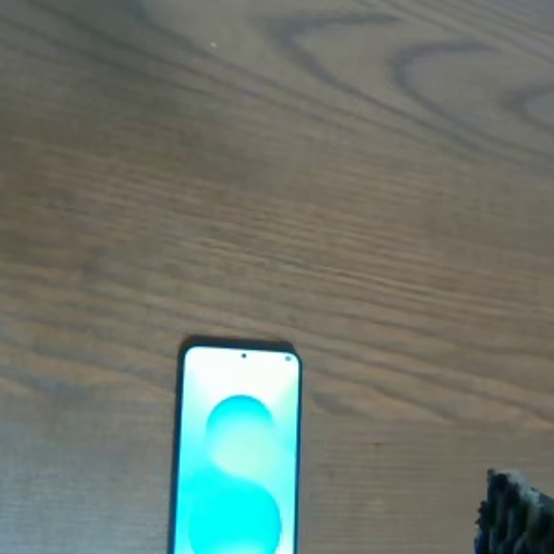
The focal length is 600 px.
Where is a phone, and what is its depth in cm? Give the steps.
Pixel: (239, 377)
Edge pixels: (173, 484), (297, 488)
Size in the image = √((297 - 173)² + (488 - 484)²) = 124 px
Real size ≈ 7.4 cm
Distance from the camera = focal length × real size / size in the image = 600 × 7.4 / 124 = 35.8 cm
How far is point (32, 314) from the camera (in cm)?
32.4
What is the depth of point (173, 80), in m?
0.368
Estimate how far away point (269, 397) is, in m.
0.355
